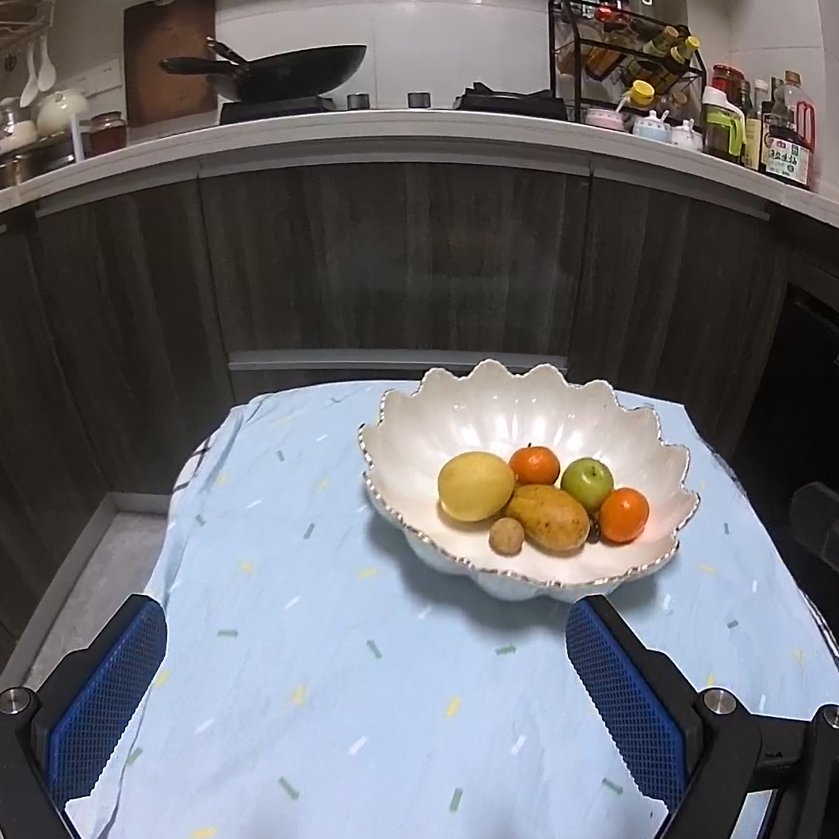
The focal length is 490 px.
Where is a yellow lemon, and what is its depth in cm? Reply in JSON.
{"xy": [475, 486], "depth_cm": 36.8}
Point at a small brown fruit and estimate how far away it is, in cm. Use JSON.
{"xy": [505, 535], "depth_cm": 35.9}
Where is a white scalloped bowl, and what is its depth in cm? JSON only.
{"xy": [538, 420], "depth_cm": 47.7}
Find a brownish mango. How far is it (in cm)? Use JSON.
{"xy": [547, 518], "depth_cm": 35.2}
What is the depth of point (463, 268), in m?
0.686
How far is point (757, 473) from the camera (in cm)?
70.4
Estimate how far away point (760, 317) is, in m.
0.638
